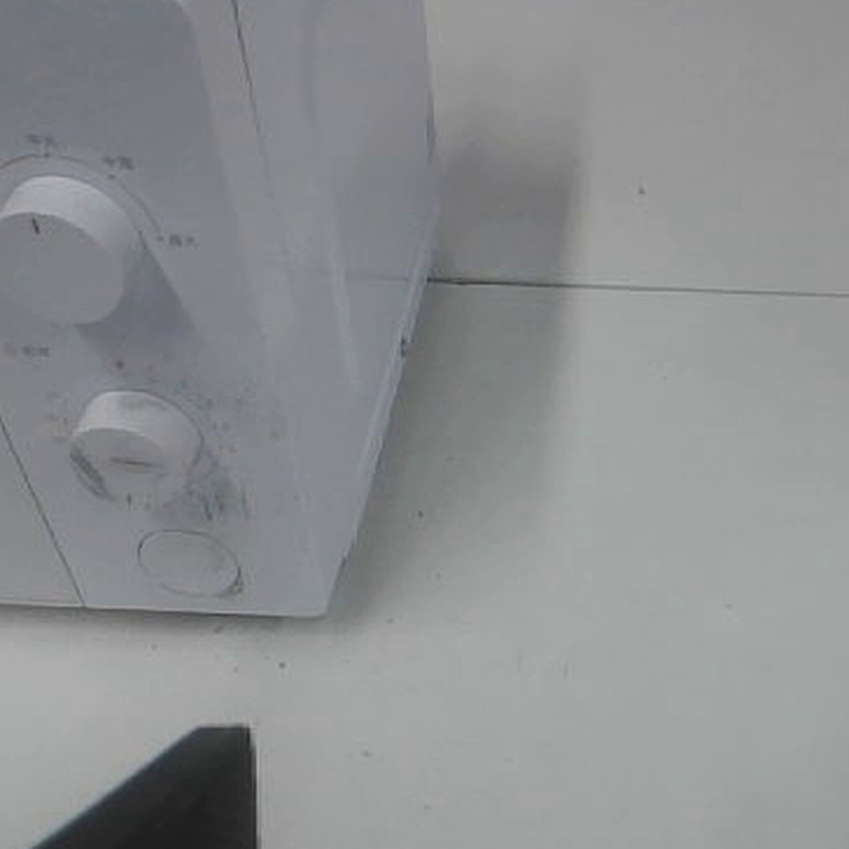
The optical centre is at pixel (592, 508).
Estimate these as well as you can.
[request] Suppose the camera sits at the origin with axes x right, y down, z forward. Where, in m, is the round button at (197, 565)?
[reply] (-0.142, 0.023, 0.421)
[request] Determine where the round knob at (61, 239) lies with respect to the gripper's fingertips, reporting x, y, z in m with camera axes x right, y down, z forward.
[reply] (-0.138, -0.100, 0.186)
